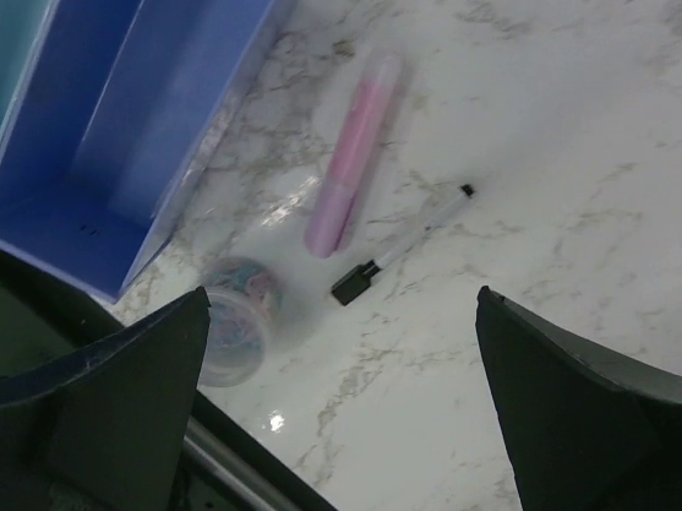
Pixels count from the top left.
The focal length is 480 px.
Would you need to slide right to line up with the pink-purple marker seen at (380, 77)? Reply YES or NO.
YES
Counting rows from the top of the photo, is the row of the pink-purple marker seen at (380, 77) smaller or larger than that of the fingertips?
smaller
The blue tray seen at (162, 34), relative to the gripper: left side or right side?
left
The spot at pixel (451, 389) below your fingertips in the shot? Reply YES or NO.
YES
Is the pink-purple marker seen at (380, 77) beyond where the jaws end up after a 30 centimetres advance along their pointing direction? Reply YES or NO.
NO
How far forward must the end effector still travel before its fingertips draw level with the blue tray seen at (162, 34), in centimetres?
17
